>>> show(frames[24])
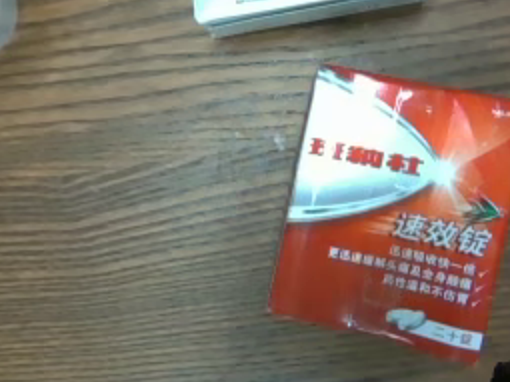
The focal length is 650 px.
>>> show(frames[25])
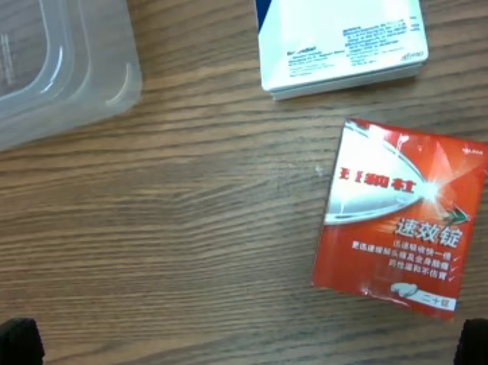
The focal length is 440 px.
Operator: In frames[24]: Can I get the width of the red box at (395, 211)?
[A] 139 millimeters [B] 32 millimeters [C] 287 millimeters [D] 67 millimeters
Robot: [D] 67 millimeters
